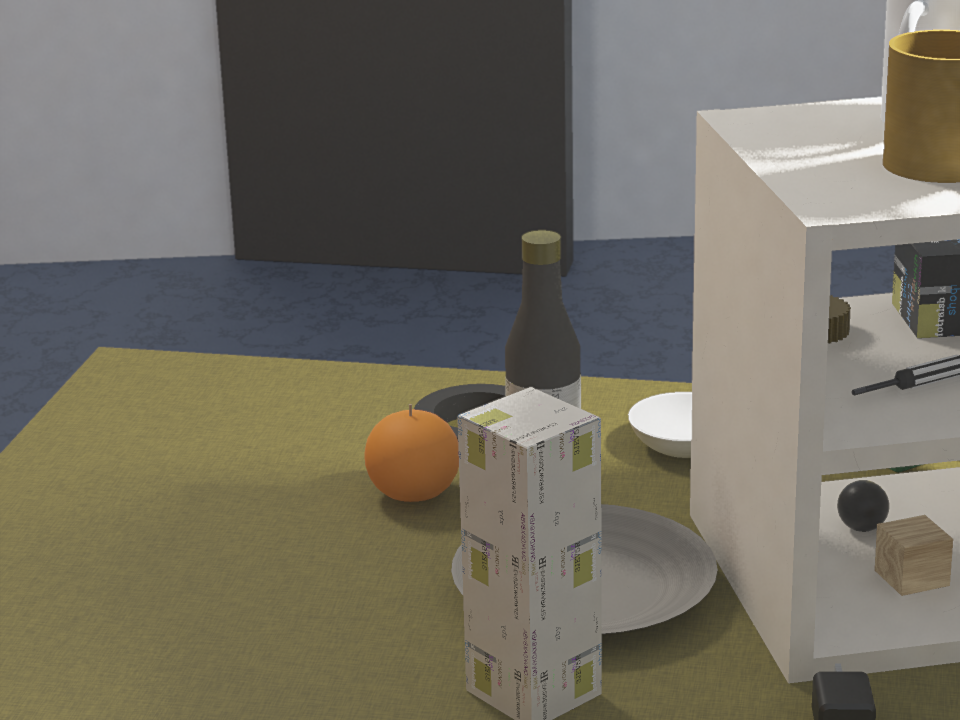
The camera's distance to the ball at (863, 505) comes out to 1.61 m.
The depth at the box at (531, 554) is 1.37 m.
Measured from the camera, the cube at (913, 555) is 1.53 m away.
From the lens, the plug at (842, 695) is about 1.40 m away.
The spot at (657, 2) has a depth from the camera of 4.76 m.
